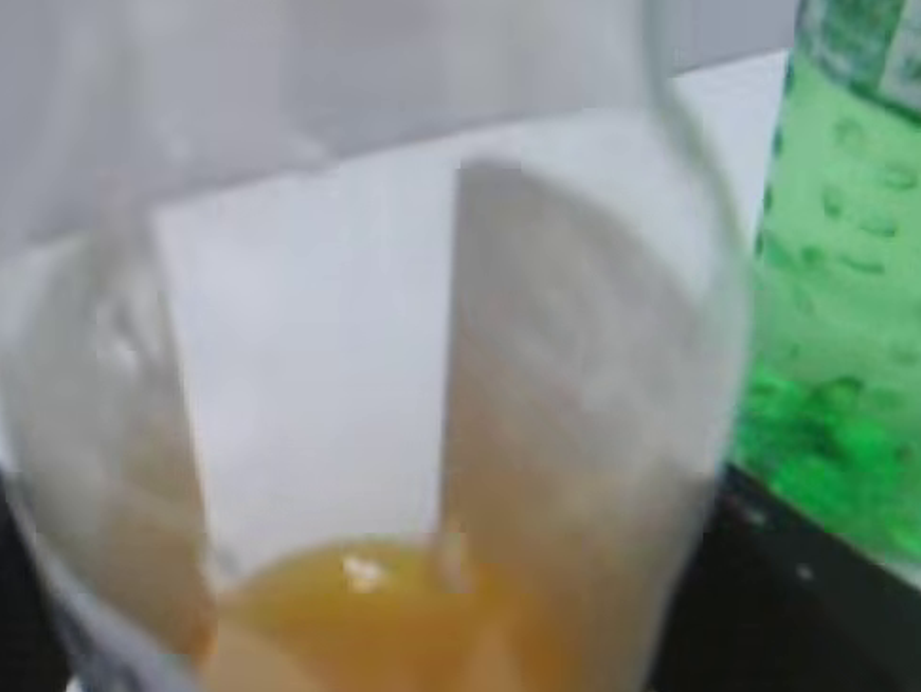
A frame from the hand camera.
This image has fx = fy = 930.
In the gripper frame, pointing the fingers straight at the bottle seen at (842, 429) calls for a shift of 9.5 cm to the right and 2.7 cm down.
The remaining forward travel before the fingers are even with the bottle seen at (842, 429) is 5.9 cm.
